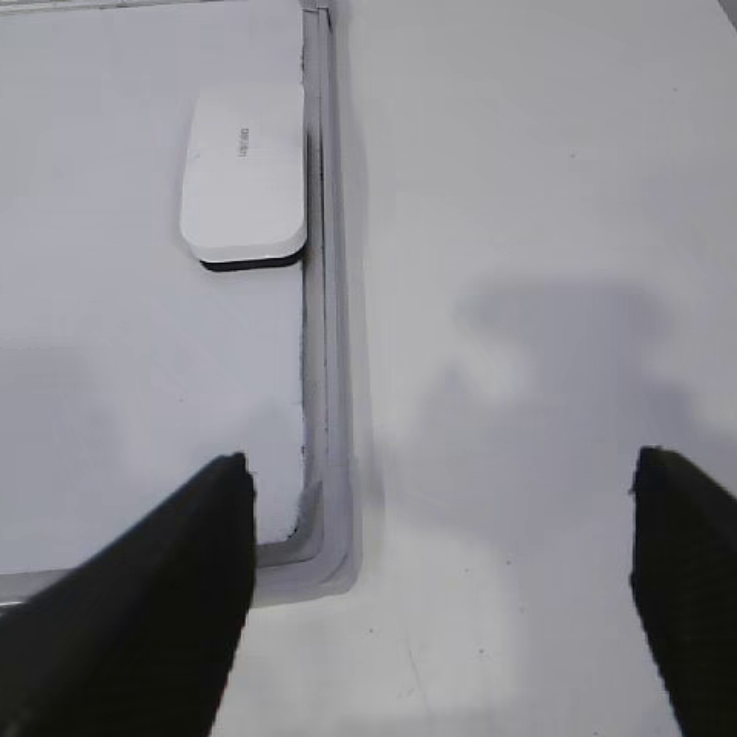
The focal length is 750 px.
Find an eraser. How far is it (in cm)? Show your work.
Position in the image: (247, 172)
Edges: (184, 177), (305, 175)
Size in the image = √((305 - 184)² + (177 - 175)²) = 121 px
Physical size ≈ 6.2 cm
Depth = focal length × physical size / size in the image = 750 × 6.2 / 121 = 38.4 cm
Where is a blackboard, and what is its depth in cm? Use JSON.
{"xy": [330, 530], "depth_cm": 30.3}
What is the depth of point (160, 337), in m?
0.369
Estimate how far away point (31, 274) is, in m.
0.394
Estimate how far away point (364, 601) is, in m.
0.302
